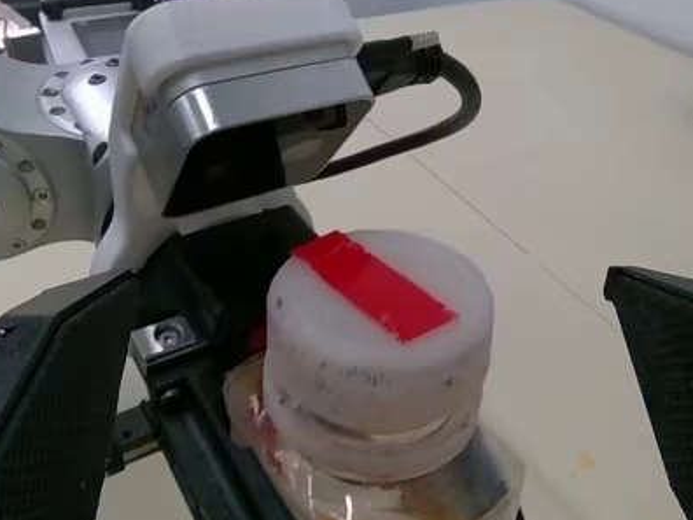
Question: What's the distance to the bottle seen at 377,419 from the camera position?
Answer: 0.107 m

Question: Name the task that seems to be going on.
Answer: Possibly grasping or handling a lidded container

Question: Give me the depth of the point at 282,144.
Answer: 0.132 m

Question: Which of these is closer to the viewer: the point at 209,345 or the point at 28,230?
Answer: the point at 209,345

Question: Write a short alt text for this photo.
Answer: A clear container with a frosted white lid marked by a red strip sits beside a robot arm fitted with a camera-like device.

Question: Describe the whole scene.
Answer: A white and black robot arm with a boxy silver device and a black cable reaches in from the upper left over a pale, cream-colored surface. Next to it is a transparent container with a round, whitish lid that has a red strip across the top. Dark gripper jaws show at the left and right edges of the view.

